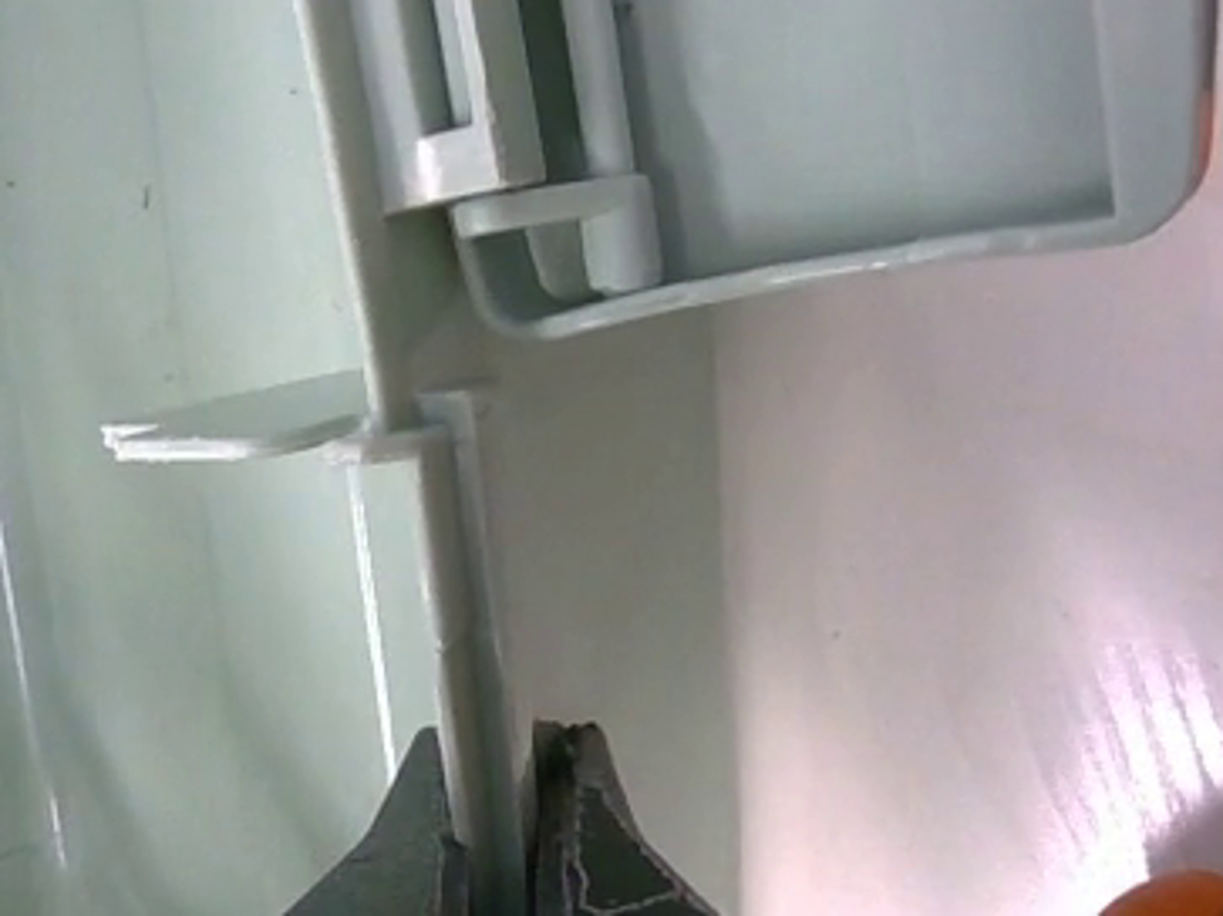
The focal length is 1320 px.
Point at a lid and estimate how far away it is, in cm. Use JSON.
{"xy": [702, 45], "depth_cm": 10.1}
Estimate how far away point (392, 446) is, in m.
0.10
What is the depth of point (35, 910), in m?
0.27
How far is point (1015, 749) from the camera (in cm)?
18.1
